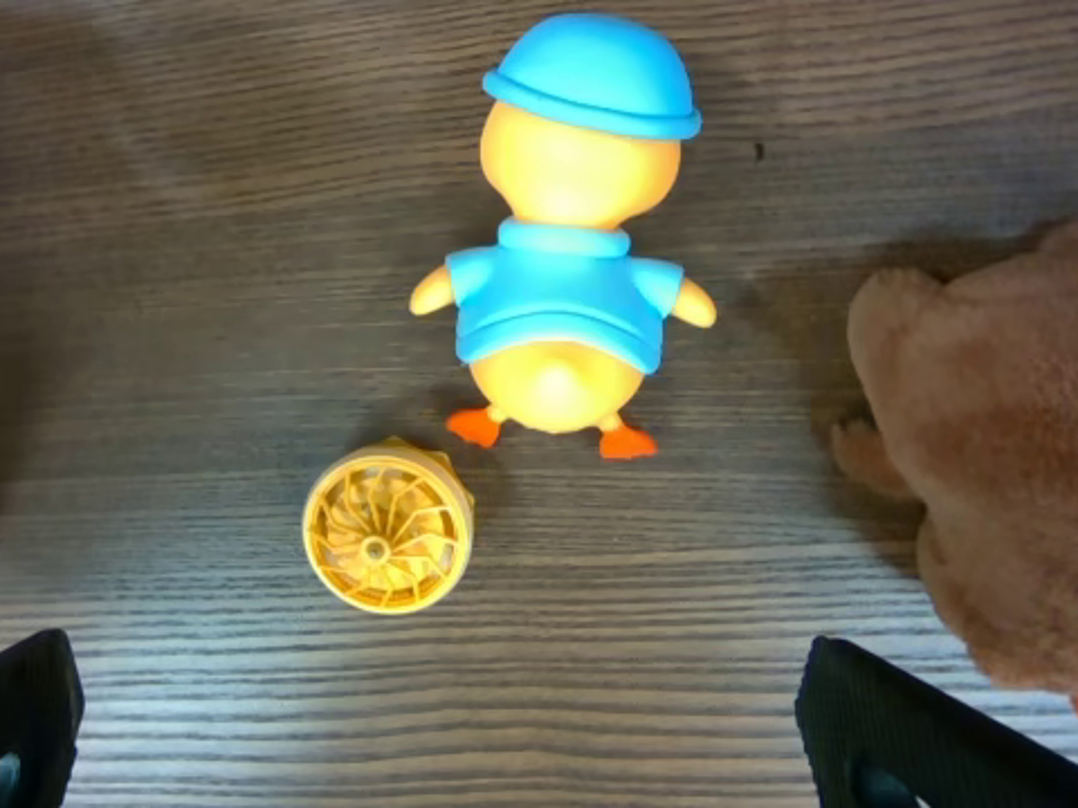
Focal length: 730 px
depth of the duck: 17.8 cm
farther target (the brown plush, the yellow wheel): the yellow wheel
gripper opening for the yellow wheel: 5.1 cm
